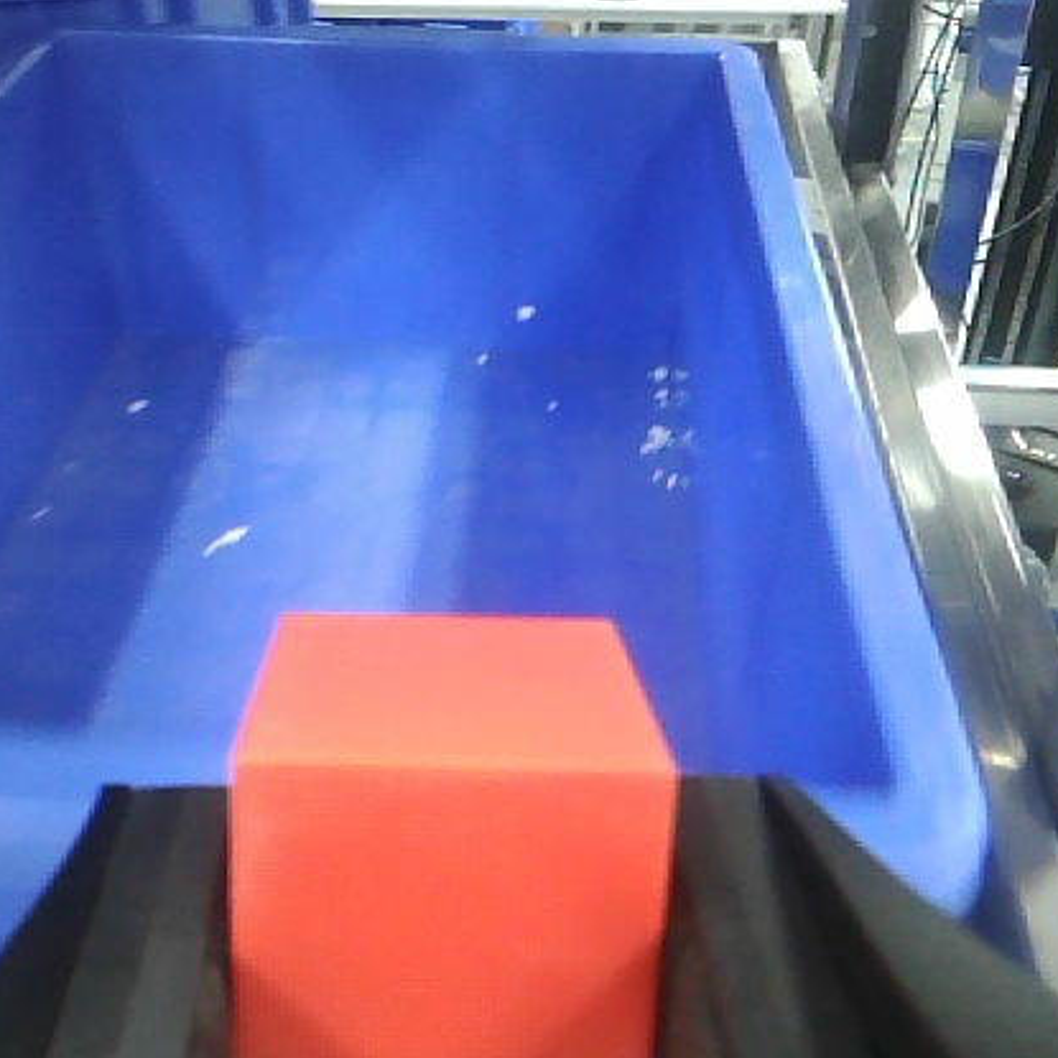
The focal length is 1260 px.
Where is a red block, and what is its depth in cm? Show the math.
Pixel: (455, 796)
Opposite edges: (232, 872), (665, 878)
Apparent size = √((665 - 232)² + (878 - 872)²) = 433 px
True size ≈ 3.4 cm
Distance from the camera = focal length · true size / apparent size = 1260 · 3.4 / 433 = 9.9 cm
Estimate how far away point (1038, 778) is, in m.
0.45
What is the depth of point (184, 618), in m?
0.53
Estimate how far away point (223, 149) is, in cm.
64.4
